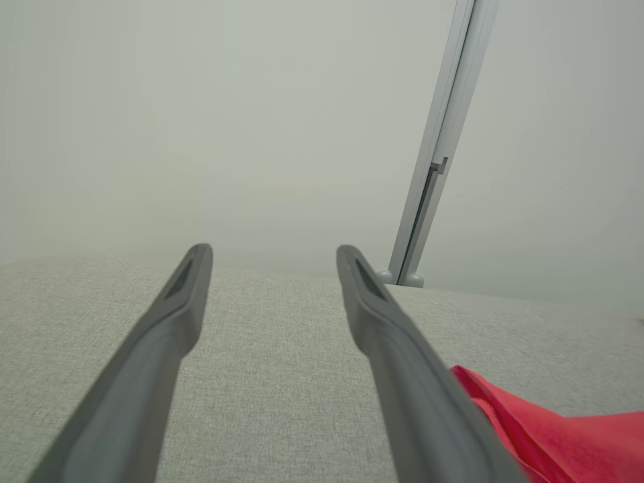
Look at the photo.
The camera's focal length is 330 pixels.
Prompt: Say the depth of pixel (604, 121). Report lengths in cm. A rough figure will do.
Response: 67

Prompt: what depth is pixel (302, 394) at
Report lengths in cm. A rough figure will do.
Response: 26

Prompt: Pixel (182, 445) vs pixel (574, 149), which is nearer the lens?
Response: pixel (182, 445)

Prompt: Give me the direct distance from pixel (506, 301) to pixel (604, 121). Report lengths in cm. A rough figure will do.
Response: 47

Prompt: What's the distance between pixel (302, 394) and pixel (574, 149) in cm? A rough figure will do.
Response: 74

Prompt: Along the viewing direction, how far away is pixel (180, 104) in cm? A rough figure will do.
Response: 61

